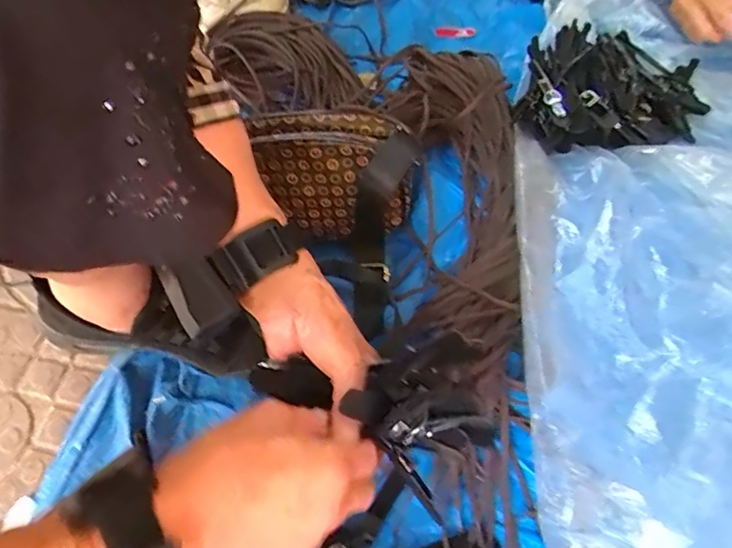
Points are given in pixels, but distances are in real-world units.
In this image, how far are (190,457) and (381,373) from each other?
0.502ft

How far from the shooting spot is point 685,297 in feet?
1.469

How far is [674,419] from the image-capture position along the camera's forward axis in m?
0.393

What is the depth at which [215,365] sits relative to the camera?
466 millimetres

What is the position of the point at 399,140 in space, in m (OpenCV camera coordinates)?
(0.031, -0.125, 0.472)

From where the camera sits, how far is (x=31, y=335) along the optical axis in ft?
1.747

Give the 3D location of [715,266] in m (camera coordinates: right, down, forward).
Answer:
(0.306, -0.007, 0.441)

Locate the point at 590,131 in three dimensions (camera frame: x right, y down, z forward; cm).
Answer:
(25.2, -16.0, 56.7)

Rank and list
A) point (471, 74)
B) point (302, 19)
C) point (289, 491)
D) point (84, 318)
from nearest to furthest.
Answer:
point (289, 491), point (84, 318), point (471, 74), point (302, 19)

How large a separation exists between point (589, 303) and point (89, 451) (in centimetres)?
47.7

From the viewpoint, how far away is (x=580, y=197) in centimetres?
54.9

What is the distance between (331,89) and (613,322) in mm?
426

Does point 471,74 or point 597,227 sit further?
point 471,74

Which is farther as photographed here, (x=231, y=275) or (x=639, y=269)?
(x=639, y=269)

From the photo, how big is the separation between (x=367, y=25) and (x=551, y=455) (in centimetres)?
60.5

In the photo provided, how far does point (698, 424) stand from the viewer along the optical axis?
38.0 centimetres

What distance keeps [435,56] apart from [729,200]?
0.345 metres

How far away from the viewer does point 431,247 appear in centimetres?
55.3

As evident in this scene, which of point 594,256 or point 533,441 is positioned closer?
point 533,441

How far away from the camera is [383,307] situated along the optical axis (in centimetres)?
52.5

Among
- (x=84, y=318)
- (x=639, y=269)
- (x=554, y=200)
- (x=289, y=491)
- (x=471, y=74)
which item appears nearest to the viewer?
(x=289, y=491)

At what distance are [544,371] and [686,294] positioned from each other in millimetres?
148

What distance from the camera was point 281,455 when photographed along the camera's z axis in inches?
10.24
